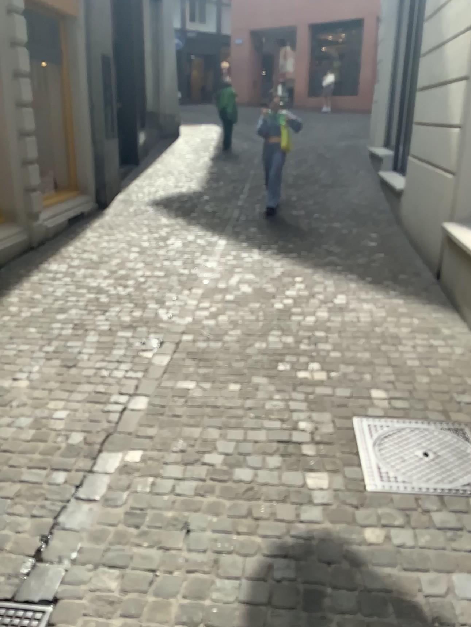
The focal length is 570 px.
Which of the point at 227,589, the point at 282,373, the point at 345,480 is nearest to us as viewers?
the point at 227,589

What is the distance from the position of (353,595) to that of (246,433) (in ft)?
3.44

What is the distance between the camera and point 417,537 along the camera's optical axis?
2.15 metres

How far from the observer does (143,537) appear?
2162mm

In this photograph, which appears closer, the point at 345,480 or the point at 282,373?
the point at 345,480

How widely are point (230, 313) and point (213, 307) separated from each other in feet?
0.59

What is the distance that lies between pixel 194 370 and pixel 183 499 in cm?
121

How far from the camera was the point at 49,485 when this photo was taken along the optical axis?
2.45 m

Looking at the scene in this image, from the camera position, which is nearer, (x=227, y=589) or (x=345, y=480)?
(x=227, y=589)

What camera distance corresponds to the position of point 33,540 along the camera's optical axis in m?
2.14

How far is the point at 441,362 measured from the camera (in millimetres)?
3562

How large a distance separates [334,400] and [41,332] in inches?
84.0

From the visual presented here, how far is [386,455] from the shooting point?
2657mm

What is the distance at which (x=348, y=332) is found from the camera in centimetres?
405

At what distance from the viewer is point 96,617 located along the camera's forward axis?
71.7 inches

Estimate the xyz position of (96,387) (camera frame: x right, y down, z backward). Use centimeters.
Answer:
(-80, 43, -328)

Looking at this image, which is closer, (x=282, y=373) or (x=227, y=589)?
(x=227, y=589)

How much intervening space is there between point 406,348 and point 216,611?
2.37m

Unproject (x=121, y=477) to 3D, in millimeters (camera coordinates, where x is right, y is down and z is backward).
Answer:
(-504, 724, -2513)

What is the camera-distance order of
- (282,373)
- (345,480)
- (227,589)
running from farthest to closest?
1. (282,373)
2. (345,480)
3. (227,589)

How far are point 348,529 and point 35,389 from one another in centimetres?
192

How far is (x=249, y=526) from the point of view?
2.21m

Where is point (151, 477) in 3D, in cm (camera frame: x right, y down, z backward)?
(-37, 72, -251)
